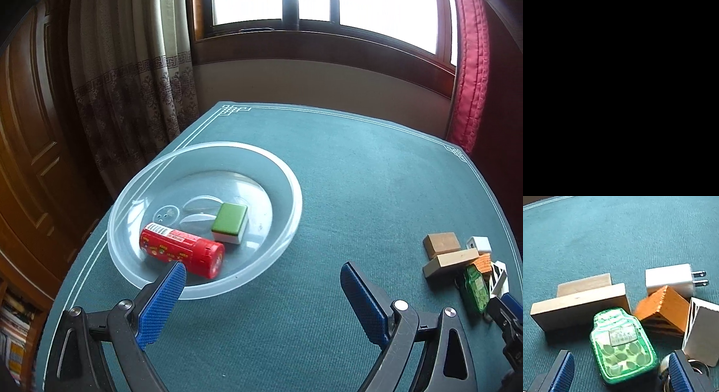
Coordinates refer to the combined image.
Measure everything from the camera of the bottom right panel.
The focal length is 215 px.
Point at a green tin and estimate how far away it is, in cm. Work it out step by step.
Pixel: (621, 350)
Endpoints: (593, 353), (646, 335)
Apparent size = √((646 - 593)² + (353 - 335)²) = 56 px
True size ≈ 4.1 cm
Depth = focal length × true size / apparent size = 215 × 4.1 / 56 = 15.7 cm
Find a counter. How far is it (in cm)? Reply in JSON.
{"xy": [656, 220], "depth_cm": 31.2}
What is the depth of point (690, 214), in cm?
31.0
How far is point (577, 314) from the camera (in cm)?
18.7
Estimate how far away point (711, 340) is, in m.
0.144
